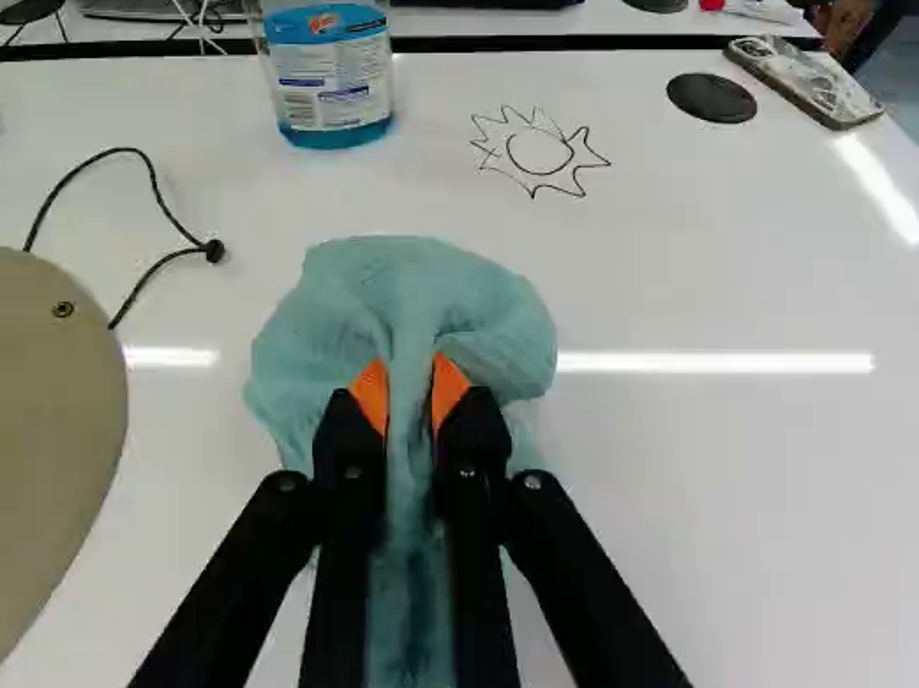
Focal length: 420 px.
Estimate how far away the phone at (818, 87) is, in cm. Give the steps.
True span ≈ 16.1 cm
Edges: (747, 37), (866, 121)
Span in pixels = √((866 - 747)² + (121 - 37)²) = 146 px
Depth = focal length · true span / span in pixels = 420 · 16.1 / 146 = 46.3 cm
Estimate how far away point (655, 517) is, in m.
0.231
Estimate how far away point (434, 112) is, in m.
0.430
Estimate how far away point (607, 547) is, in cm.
22.3
